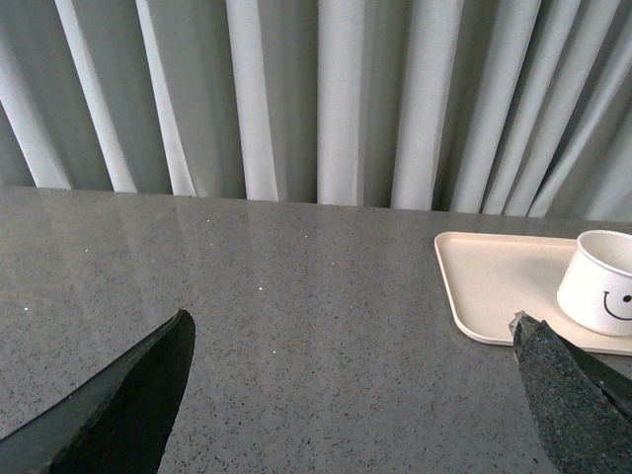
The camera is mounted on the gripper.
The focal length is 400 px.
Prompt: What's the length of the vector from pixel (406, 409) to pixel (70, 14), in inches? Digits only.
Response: 25.9

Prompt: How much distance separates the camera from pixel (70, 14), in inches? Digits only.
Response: 21.4

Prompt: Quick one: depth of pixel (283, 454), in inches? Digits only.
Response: 12.1

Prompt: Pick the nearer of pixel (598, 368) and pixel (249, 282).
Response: pixel (598, 368)

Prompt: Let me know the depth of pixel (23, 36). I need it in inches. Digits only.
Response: 23.8

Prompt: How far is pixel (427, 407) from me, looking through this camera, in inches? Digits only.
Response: 13.6

